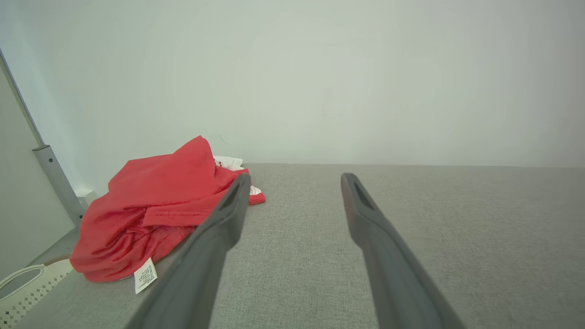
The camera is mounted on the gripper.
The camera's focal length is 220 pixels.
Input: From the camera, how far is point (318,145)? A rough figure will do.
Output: I'd say 66 centimeters.
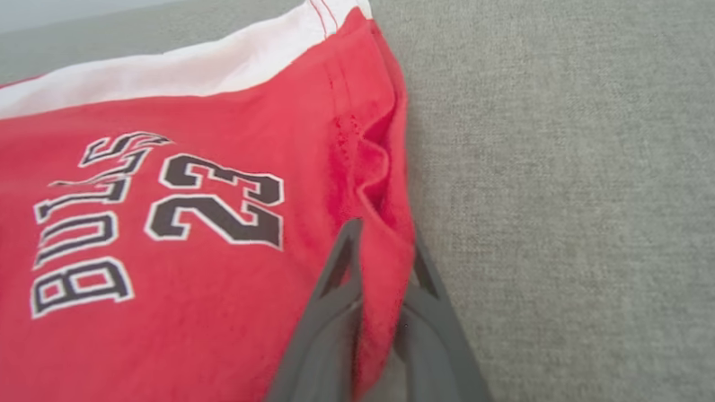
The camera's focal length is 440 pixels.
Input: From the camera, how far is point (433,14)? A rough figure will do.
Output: I'd say 19 centimeters.
